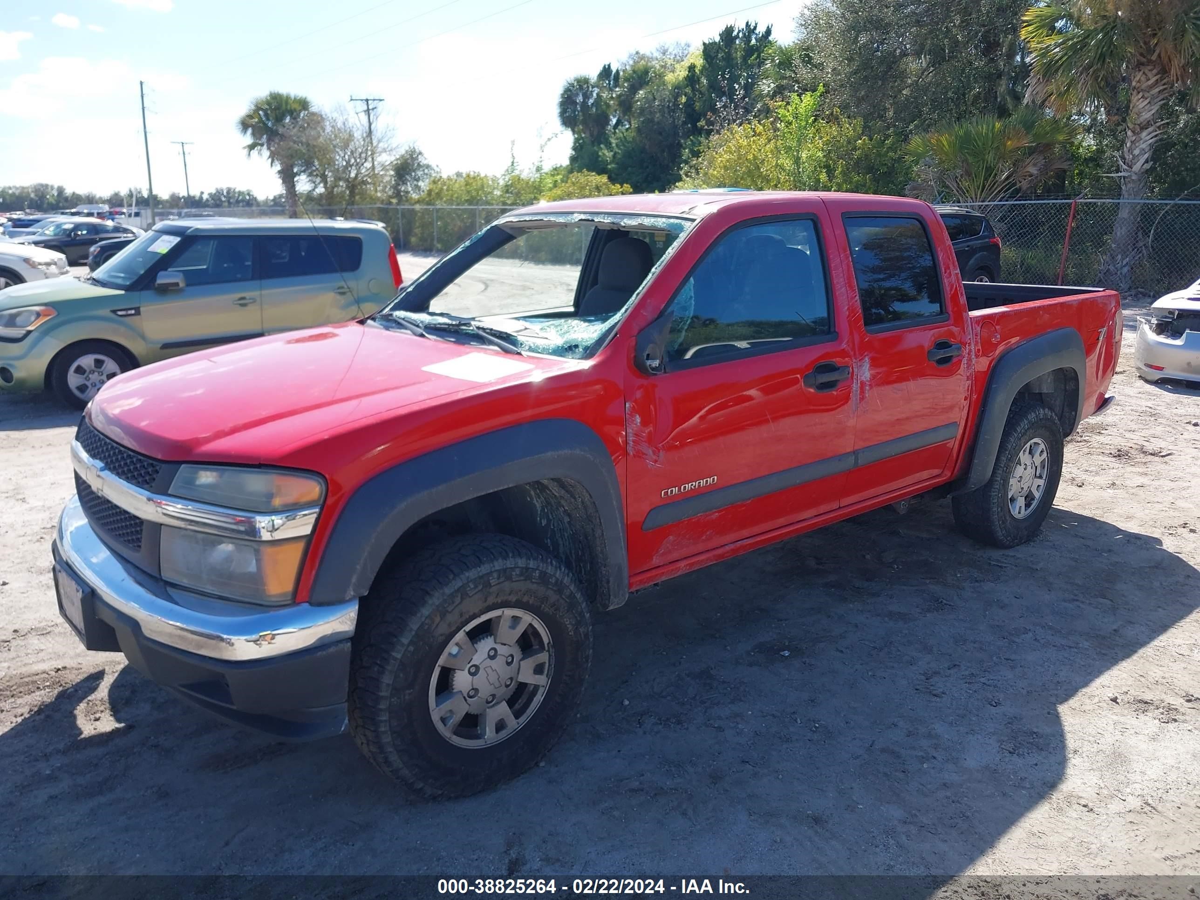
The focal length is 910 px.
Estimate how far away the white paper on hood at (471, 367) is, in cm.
322.9
